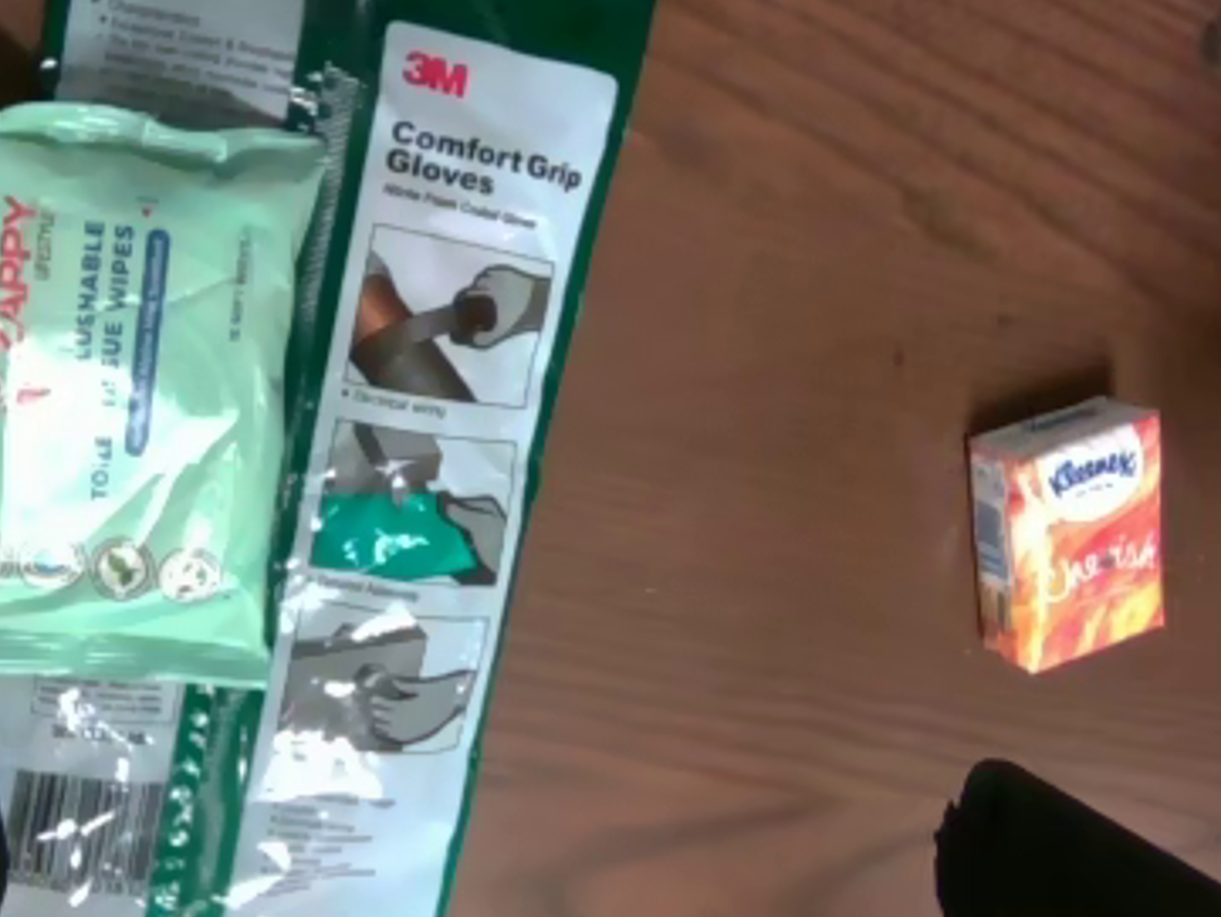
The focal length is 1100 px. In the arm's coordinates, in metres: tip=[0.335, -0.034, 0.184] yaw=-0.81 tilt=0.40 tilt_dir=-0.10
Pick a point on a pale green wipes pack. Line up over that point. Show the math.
Pale green wipes pack: pixel (106, 367)
Going straight down, the gripper lands at: (245, 448)
Offset right in the picture ~ -0.029 m
Offset up in the picture ~ 0.019 m
Picture right, in the arm's axes = (cos(yaw), sin(yaw)) = (cos(-0.81), sin(-0.81)) = (0.689, -0.724)
Picture up, in the arm's axes = (-sin(yaw), cos(yaw)) = (0.724, 0.689)
Move = offset right * picture right + offset up * picture up = -0.029 * (0.689, -0.724) + 0.019 * (0.724, 0.689) = (-0.006, 0.034) m
Target = tip + move = (0.335, -0.034) + (-0.006, 0.034) = (0.329, 0.000) m
Length of the move = sqrt((-0.006)**2 + 0.034**2) = 0.035 m
Lined up before moving (within 0.02 m)? 0.035 >= 0.02, so no
